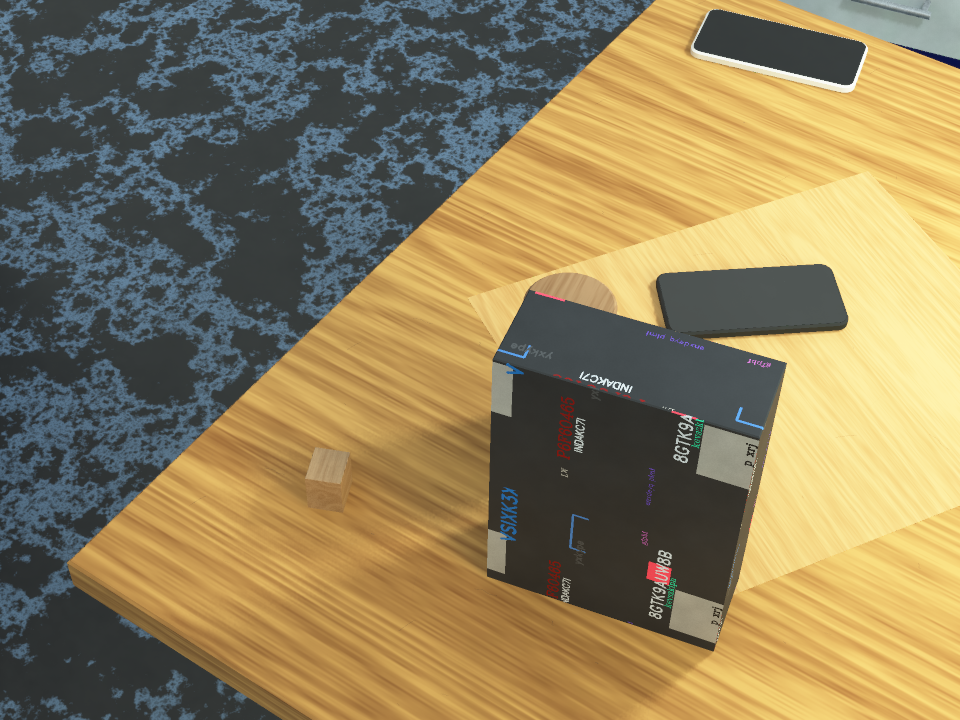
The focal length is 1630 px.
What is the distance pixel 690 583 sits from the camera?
101.0 centimetres

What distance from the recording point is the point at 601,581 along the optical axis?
3.424 feet

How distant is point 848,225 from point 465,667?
1.714ft

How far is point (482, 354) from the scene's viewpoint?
4.027ft

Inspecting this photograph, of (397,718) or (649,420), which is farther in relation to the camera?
(397,718)

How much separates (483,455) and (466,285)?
0.172m

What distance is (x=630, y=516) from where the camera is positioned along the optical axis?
0.985 metres

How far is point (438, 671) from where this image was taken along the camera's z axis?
3.413ft

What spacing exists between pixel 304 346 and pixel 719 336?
316mm

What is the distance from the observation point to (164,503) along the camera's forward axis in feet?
3.703

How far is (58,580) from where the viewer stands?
1.850 m

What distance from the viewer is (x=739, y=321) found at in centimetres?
124.2

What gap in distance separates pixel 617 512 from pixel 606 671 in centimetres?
12.0

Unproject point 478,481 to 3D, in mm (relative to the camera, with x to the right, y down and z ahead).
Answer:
(-1, 86, 1145)

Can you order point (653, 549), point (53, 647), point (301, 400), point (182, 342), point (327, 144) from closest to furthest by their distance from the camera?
point (653, 549)
point (301, 400)
point (53, 647)
point (182, 342)
point (327, 144)

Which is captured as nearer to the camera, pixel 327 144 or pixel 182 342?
pixel 182 342

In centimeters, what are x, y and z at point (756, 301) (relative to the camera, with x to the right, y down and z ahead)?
(21.4, -4.5, 125.7)
